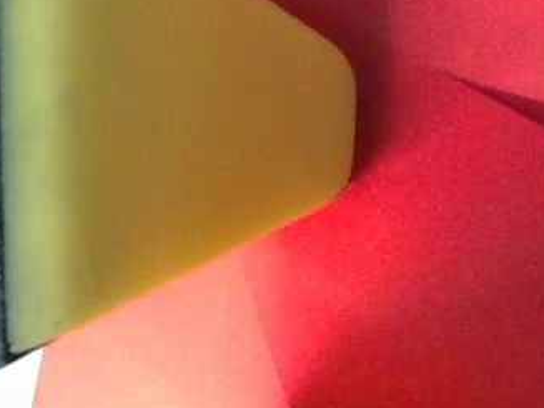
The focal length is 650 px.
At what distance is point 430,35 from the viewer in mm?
70

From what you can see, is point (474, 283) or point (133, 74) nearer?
point (133, 74)

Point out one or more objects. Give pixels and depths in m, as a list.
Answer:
- sheet (538, 262): 0.068 m

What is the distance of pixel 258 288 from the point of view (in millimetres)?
90

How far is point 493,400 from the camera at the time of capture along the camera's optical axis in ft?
0.24

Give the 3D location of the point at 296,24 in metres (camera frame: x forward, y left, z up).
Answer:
(0.063, -0.002, 0.017)

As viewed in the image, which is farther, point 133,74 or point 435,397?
point 435,397

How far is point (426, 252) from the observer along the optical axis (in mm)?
75

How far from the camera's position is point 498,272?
70mm

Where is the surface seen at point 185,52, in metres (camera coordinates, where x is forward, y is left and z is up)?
(0.053, 0.007, 0.012)

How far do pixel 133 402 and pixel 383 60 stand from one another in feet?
0.24

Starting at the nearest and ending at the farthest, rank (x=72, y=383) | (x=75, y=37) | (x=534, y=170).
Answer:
(x=75, y=37) → (x=534, y=170) → (x=72, y=383)

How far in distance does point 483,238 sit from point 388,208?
1.1 cm

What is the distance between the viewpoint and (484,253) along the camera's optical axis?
0.232ft

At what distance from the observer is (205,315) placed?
0.10 m

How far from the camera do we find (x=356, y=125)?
0.252 feet

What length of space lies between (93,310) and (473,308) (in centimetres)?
4.3

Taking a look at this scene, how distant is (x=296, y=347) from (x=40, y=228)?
4.9 centimetres
